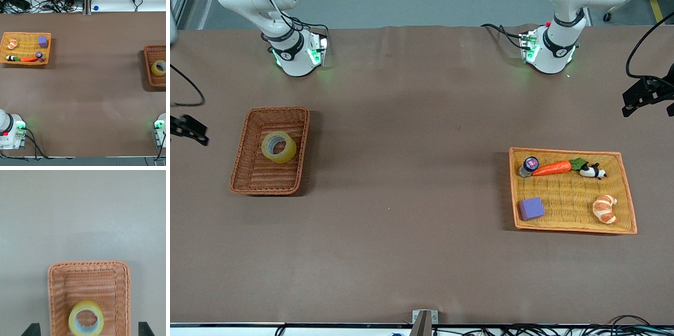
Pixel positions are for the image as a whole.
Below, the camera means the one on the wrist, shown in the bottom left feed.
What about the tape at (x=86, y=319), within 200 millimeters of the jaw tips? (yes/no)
no
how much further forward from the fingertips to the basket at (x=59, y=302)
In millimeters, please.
342 millimeters
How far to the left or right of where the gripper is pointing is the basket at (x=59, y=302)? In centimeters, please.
left 11.5 centimeters
